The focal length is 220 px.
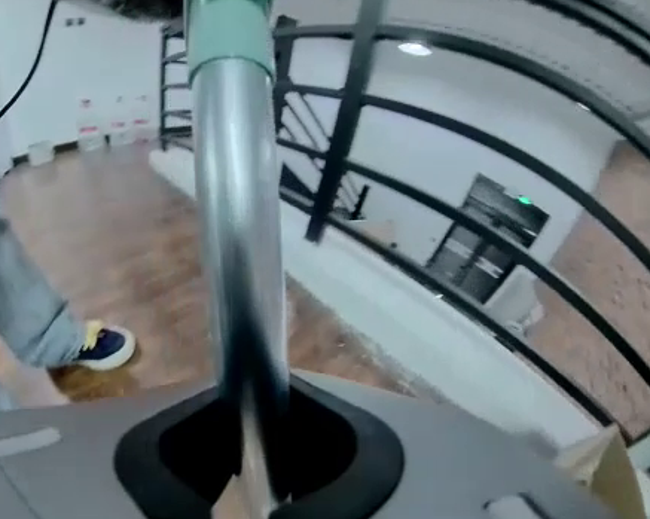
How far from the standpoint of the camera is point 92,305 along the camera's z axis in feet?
1.363

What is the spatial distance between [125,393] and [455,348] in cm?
83.3

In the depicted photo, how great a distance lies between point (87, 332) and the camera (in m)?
0.304

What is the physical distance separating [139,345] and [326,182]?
2.244 ft

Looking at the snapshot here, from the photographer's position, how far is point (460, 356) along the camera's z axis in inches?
23.35

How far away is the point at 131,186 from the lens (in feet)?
3.424

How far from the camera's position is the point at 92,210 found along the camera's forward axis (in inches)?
29.46

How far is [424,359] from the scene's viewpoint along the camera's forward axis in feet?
2.006

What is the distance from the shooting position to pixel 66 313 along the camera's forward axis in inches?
10.61

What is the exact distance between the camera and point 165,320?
19.14 inches

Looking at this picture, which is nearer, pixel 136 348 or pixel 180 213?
pixel 136 348

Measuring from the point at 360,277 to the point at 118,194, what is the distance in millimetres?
1390

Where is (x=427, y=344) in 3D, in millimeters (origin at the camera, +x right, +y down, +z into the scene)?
(294, 231, 612)

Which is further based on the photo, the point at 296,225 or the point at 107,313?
the point at 296,225

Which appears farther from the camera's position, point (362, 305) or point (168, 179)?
point (168, 179)

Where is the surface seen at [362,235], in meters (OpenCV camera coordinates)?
(0.113, -0.071, 0.692)

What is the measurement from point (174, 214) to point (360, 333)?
962 millimetres

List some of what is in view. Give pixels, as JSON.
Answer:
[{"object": "silver pole", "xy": [235, 229]}]
